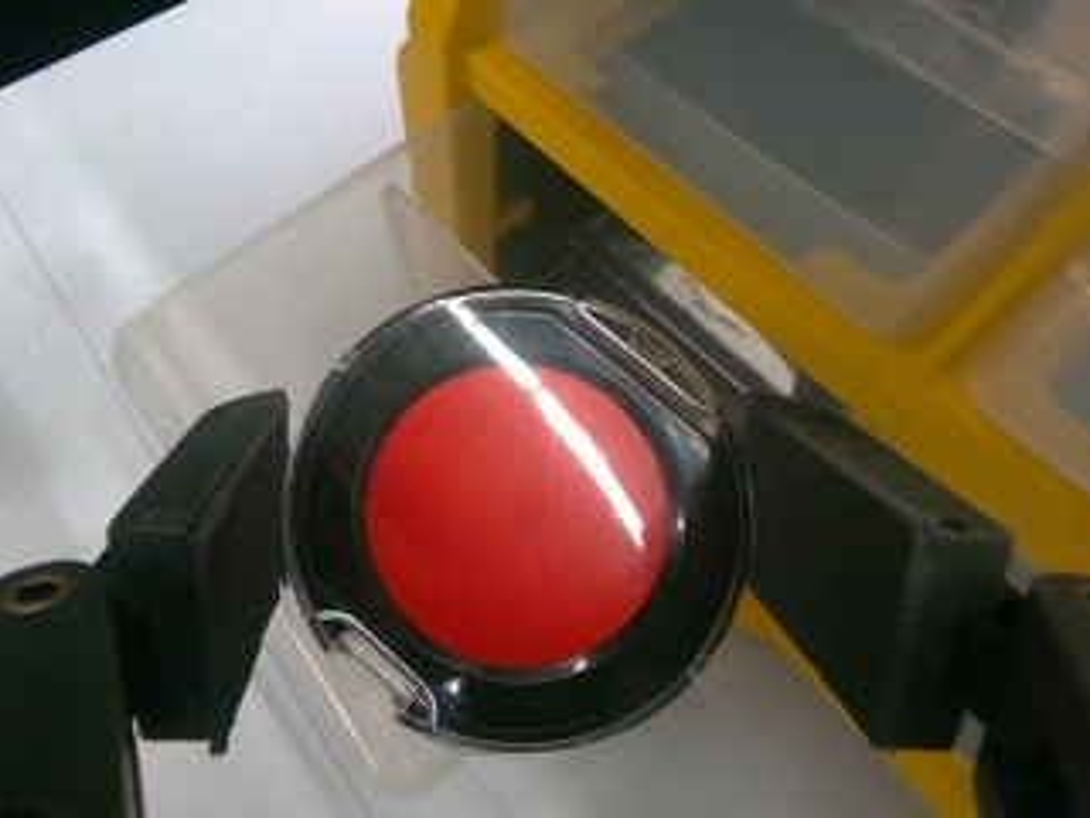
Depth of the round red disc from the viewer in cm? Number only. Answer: 8.2
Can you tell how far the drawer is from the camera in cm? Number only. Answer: 18.9
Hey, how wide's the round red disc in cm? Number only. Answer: 3.3
